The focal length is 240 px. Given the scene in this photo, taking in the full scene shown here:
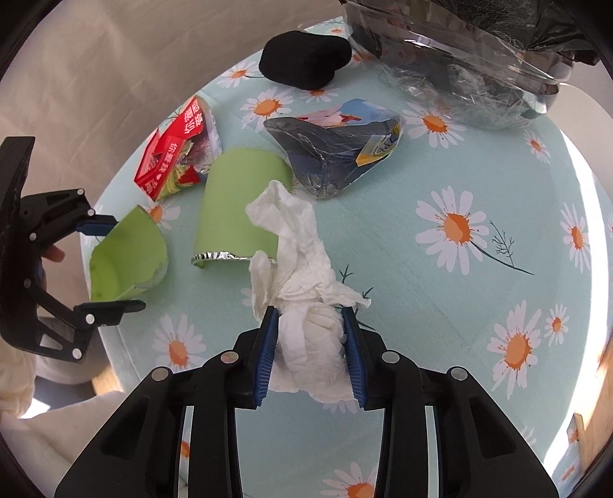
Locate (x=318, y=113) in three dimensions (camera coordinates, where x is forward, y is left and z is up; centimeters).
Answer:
(16.8, -1.1, 11.5)

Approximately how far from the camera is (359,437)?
0.12 m

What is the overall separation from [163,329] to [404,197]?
21.7 cm

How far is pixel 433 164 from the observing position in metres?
0.15

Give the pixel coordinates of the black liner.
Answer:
(504, 19)

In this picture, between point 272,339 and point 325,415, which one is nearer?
point 272,339

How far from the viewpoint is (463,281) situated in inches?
5.11

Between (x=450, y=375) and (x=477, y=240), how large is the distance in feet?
0.37

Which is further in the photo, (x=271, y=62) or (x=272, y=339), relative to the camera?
(x=271, y=62)

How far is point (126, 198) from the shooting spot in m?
0.22

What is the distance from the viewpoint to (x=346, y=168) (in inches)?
5.78

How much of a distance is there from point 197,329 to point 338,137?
0.17 metres

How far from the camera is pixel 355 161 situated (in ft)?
0.47

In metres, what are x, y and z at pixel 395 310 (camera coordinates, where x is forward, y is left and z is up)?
(0.136, -0.056, -0.035)

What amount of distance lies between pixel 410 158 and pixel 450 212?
2.02 inches

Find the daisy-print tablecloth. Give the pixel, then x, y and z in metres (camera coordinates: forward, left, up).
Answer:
[498, 184], at (0.137, -0.156, 0.056)

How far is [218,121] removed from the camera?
212 millimetres

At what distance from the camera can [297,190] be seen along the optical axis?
0.555 feet

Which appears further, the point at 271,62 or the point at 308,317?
the point at 271,62

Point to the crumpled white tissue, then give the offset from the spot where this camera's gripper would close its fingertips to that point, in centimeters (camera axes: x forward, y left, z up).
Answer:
(302, 291), offset (-2.5, 0.2, 2.0)
